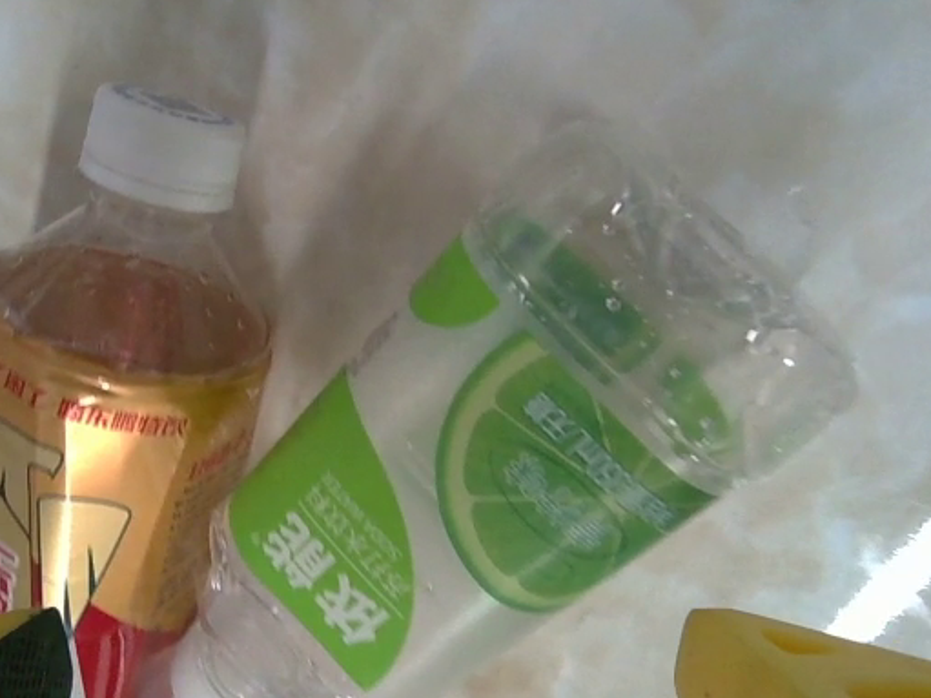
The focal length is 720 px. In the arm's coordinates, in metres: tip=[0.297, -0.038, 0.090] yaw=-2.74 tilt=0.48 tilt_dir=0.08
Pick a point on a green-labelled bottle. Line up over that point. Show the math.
Green-labelled bottle: pixel (514, 494)
Where the gripper would land: (441, 552)
Error right in the picture ≈ 0.012 m
Error up in the picture ≈ 0.012 m
Picture right, in the arm's axes = (cos(yaw), sin(yaw)) = (cos(-2.74), sin(-2.74)) = (-0.920, -0.391)
Picture up, in the arm's axes = (-sin(yaw), cos(yaw)) = (0.391, -0.920)
Move = error right · picture right + error up · picture up = 0.012 · (-0.920, -0.391) + 0.012 · (0.391, -0.920) = (-0.006, -0.016) m
Goal = tip + move = (0.297, -0.038) + (-0.006, -0.016) = (0.291, -0.054) m
Distance to move = √((-0.006)² + (-0.016)²) = 0.017 m
Lined up already (within 0.02 m)? 0.017 < 0.02, so yes
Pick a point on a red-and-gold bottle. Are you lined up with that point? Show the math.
Red-and-gold bottle: pixel (95, 421)
Where the gripper would land: (441, 552)
Error right in the picture ≈ -0.068 m
Error up in the picture ≈ 0.012 m
Picture right, in the arm's axes = (cos(yaw), sin(yaw)) = (cos(-2.74), sin(-2.74)) = (-0.920, -0.391)
Picture up, in the arm's axes = (-sin(yaw), cos(yaw)) = (0.391, -0.920)
Move = error right · picture right + error up · picture up = -0.068 · (-0.920, -0.391) + 0.012 · (0.391, -0.920) = (0.067, 0.016) m
Goal = tip + move = (0.297, -0.038) + (0.067, 0.016) = (0.364, -0.022) m
Distance to move = √(0.067² + 0.016²) = 0.069 m
Lined up (within 0.02 m)? 0.069 ≥ 0.02, so no
